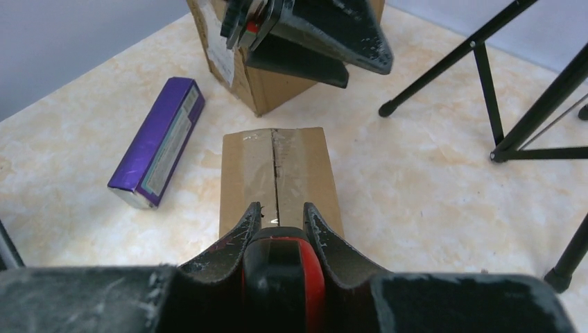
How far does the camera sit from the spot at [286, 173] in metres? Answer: 0.248
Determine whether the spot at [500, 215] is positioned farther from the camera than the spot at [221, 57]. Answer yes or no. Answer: No.
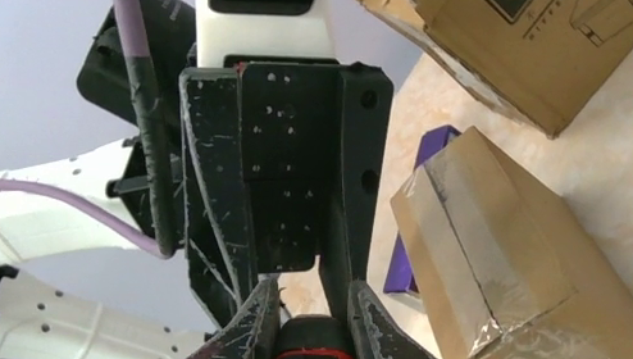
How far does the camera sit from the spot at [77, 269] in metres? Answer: 0.782
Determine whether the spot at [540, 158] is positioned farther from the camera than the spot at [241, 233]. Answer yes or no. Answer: Yes.
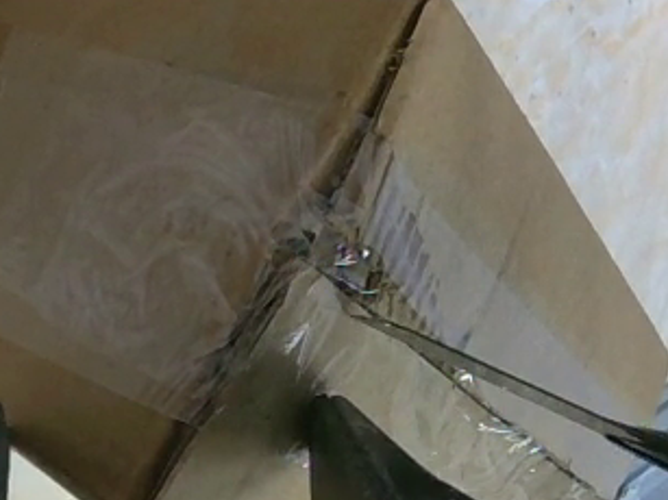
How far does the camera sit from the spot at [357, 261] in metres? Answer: 0.142
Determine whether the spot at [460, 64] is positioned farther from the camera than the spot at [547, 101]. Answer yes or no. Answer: No.
